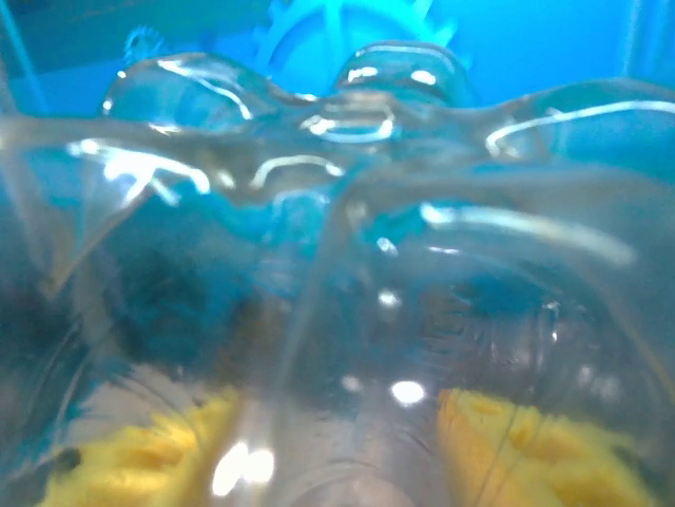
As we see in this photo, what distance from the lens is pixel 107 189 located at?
15.6 centimetres

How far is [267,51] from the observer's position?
48.9 centimetres

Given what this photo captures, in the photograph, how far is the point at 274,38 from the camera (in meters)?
0.480

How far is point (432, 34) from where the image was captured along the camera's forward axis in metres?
0.414

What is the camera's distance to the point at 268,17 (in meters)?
0.474

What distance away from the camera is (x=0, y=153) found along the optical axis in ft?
0.492

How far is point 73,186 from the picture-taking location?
0.155 meters
